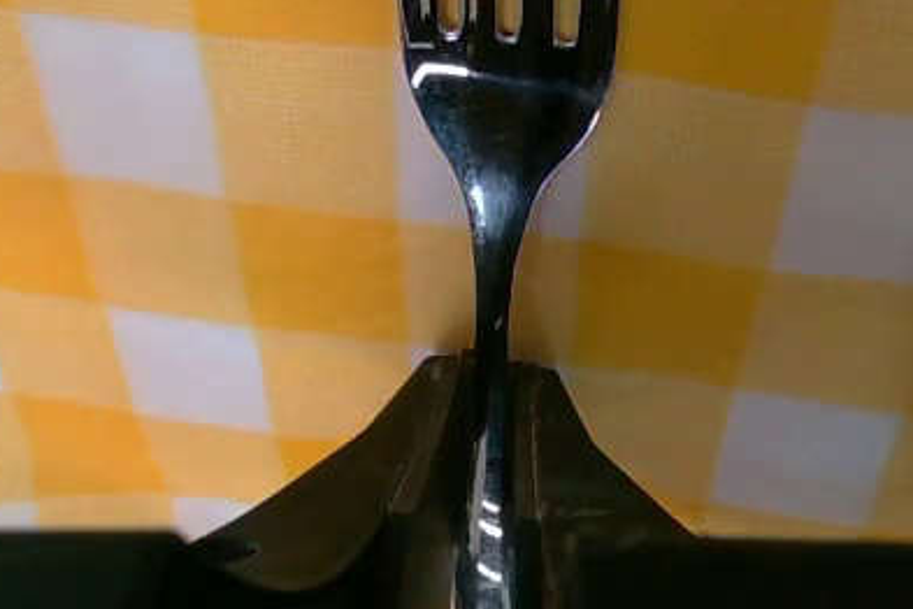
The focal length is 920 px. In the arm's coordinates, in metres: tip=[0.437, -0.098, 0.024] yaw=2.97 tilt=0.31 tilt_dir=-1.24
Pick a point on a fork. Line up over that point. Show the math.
Fork: at (509, 101)
Where the gripper would land: (485, 384)
Gap right in the image ≈ 0.005 m
Gap up in the image ≈ 0.054 m
Image right, in the arm's axes = (cos(yaw), sin(yaw)) = (cos(2.97), sin(2.97)) = (-0.985, 0.171)
Image up, in the arm's axes = (-sin(yaw), cos(yaw)) = (-0.171, -0.985)
Move = gap right · image right + gap up · image up = 0.005 · (-0.985, 0.171) + 0.054 · (-0.171, -0.985) = (-0.014, -0.052) m
Goal = tip + move = (0.437, -0.098) + (-0.014, -0.052) = (0.423, -0.150) m
Length of the move = √((-0.014)² + (-0.052)²) = 0.054 m
Lined up before moving (within 0.02 m)? 0.054 ≥ 0.02, so no
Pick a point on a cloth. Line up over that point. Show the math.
Cloth: at (121, 228)
Where the gripper would land: (485, 384)
Gap right in the image ≈ -0.058 m
Gap up in the image ≈ 0.024 m
Image right, in the arm's axes = (cos(yaw), sin(yaw)) = (cos(2.97), sin(2.97)) = (-0.985, 0.171)
Image up, in the arm's axes = (-sin(yaw), cos(yaw)) = (-0.171, -0.985)
Move = gap right · image right + gap up · image up = -0.058 · (-0.985, 0.171) + 0.024 · (-0.171, -0.985) = (0.053, -0.034) m
Goal = tip + move = (0.437, -0.098) + (0.053, -0.034) = (0.490, -0.132) m
Length of the move = √(0.053² + (-0.034)²) = 0.063 m
Lined up before moving (within 0.02 m)? 0.063 ≥ 0.02, so no
